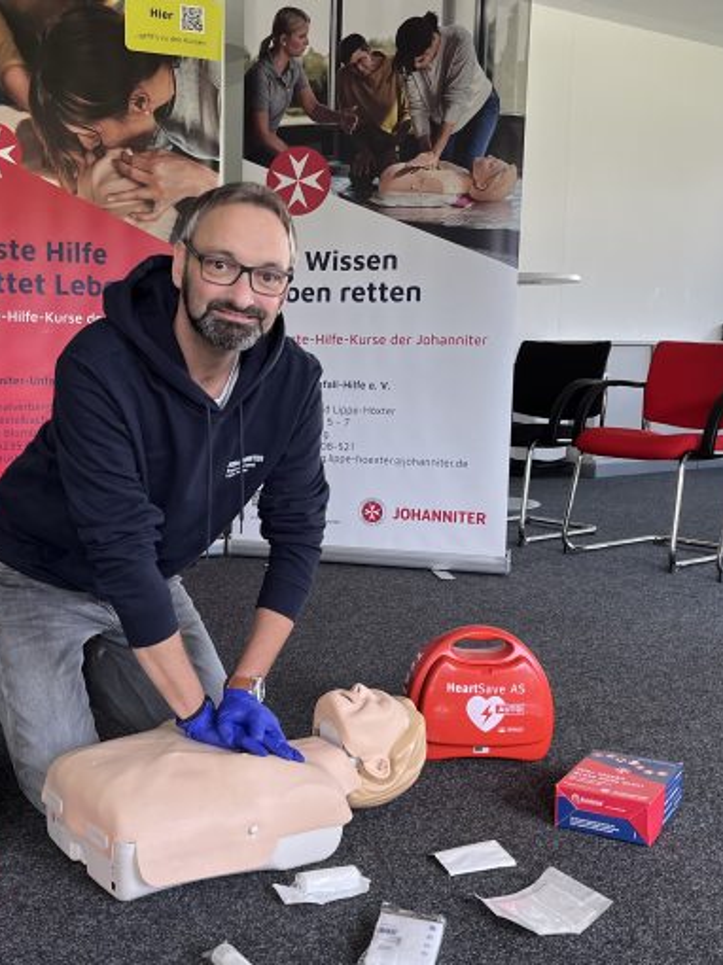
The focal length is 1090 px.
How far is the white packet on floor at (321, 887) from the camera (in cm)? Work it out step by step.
Edges: (276, 893), (369, 878)
Physical size ≈ 14.4 cm
Apparent size = √((369 − 276)² + (893 − 878)²) = 94 px
Depth = focal length × physical size ÷ apparent size = 1090 × 14.4 ÷ 94 = 167.0 cm
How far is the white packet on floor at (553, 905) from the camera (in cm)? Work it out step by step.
Edges: (478, 898), (612, 903)
Physical size ≈ 20.0 cm
Apparent size = √((612 − 478)² + (903 − 898)²) = 134 px
Depth = focal length × physical size ÷ apparent size = 1090 × 20.0 ÷ 134 = 162.7 cm
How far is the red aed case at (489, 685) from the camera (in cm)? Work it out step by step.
Edges: (405, 692), (553, 693)
Physical size ≈ 29.9 cm
Apparent size = √((553 − 405)² + (693 − 692)²) = 148 px
Depth = focal length × physical size ÷ apparent size = 1090 × 29.9 ÷ 148 = 220.2 cm
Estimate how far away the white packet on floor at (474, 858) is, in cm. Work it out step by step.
Edges: (438, 863), (508, 852)
Physical size ≈ 11.7 cm
Apparent size = √((508 − 438)² + (863 − 852)²) = 71 px
Depth = focal length × physical size ÷ apparent size = 1090 × 11.7 ÷ 71 = 179.6 cm
